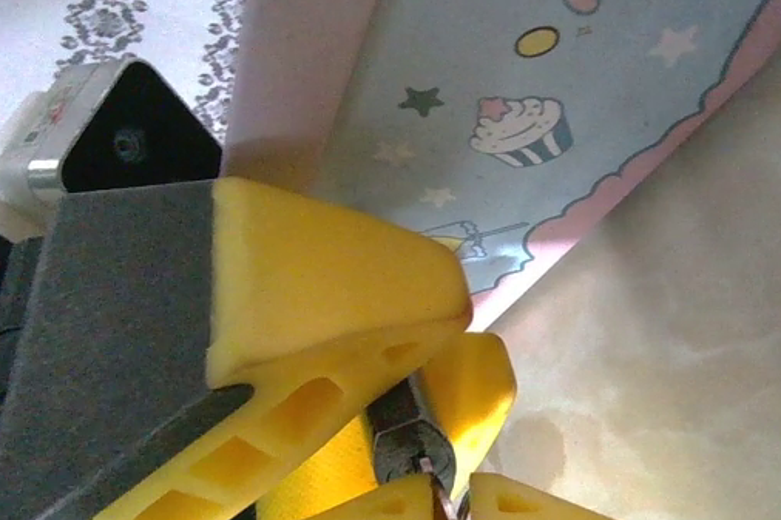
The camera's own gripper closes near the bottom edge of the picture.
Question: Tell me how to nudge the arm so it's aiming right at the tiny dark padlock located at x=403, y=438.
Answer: left: 0.9 centimeters, then up: 0.4 centimeters

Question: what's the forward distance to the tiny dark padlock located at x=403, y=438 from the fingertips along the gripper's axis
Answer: roughly 0.9 centimeters

